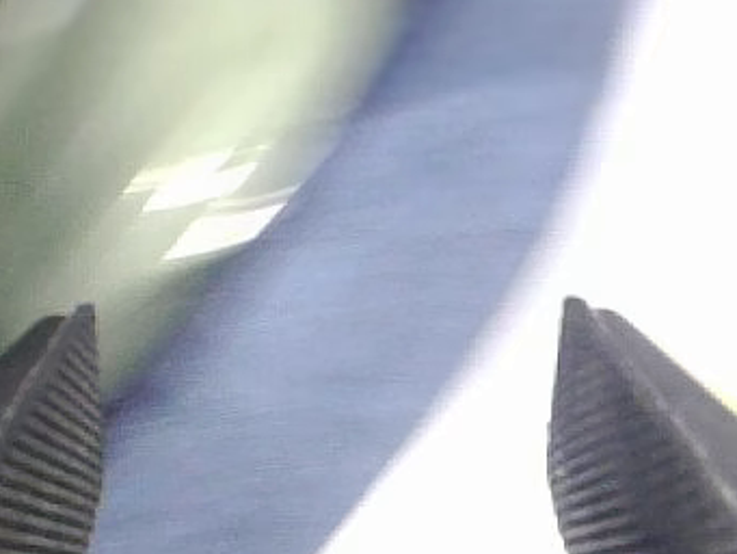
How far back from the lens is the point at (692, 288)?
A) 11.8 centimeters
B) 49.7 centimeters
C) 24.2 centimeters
C
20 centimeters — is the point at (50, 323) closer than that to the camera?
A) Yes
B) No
A
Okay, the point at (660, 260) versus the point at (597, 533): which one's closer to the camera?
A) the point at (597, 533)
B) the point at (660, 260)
A
